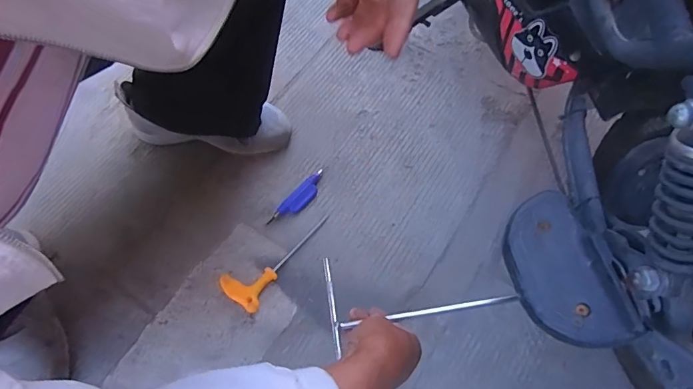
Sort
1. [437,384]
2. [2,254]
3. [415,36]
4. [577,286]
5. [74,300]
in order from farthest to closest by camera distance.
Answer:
1. [415,36]
2. [74,300]
3. [437,384]
4. [577,286]
5. [2,254]

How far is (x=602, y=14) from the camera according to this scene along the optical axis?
0.36 m

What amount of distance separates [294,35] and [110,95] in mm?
328

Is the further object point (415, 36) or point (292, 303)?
point (415, 36)

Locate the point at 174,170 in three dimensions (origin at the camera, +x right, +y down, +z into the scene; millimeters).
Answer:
(-268, -37, 675)

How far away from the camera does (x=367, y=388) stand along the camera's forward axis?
347 millimetres

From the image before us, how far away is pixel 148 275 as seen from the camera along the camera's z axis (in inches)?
23.68

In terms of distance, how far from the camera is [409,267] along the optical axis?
594 mm

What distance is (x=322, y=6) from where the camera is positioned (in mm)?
802

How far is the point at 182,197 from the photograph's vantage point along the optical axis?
0.66 metres

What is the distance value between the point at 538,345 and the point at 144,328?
507 millimetres

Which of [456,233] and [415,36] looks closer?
[456,233]

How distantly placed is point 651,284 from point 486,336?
0.26m

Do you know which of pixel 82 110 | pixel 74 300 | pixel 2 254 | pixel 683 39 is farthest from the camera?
pixel 82 110

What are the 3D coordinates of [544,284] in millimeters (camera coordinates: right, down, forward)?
(182, 82, 398)

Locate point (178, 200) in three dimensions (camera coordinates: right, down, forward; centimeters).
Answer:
(-25.4, 1.0, 65.3)

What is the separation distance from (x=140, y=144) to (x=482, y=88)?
0.57 meters

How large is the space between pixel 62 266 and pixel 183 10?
454 millimetres

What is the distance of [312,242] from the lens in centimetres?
61.3

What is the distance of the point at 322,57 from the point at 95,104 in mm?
386

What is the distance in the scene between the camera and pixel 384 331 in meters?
0.40

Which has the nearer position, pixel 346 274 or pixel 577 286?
pixel 577 286

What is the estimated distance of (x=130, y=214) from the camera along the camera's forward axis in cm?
64.4
